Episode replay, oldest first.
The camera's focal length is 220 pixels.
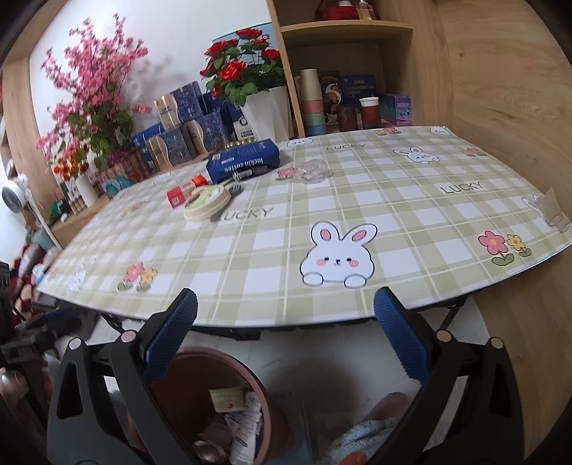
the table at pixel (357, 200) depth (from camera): 28.0cm.
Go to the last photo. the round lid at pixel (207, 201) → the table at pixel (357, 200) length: 22.4cm.
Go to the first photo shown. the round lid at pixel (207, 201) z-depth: 32.9cm.
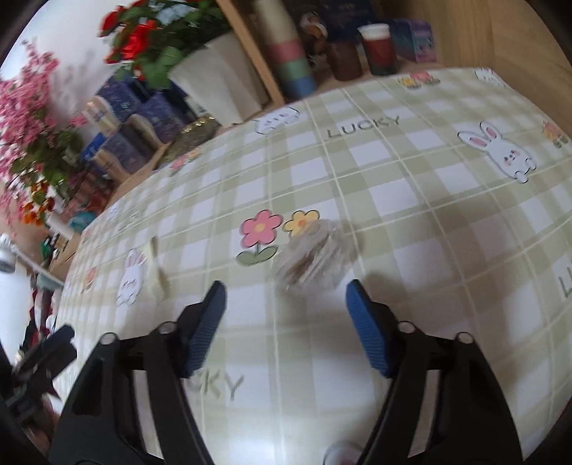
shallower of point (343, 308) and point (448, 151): Point (343, 308).
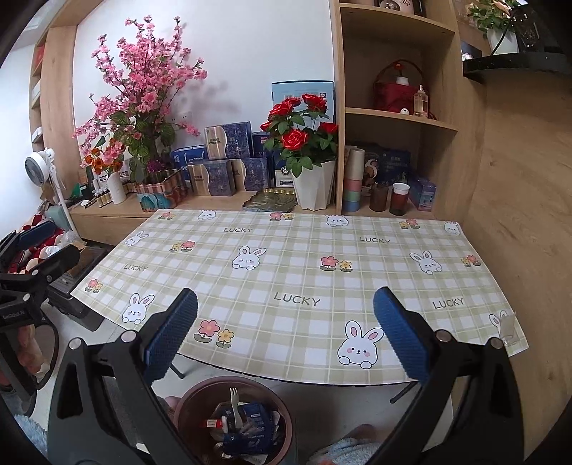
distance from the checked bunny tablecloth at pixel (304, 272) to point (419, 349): 44.2cm.
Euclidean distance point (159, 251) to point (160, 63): 100.0cm.
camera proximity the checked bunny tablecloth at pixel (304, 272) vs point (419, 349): Point (419, 349).
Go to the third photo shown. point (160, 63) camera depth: 76.8cm.
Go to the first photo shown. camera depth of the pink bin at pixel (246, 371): 26.9cm.
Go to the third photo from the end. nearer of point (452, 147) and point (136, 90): Point (452, 147).
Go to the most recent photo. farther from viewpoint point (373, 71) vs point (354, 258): Point (373, 71).
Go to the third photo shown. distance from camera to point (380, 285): 44.7cm.
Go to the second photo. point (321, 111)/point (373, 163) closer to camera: Point (373, 163).
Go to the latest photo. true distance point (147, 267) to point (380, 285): 60.3cm.
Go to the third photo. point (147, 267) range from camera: 52.5cm.
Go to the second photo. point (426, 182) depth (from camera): 15.5cm.
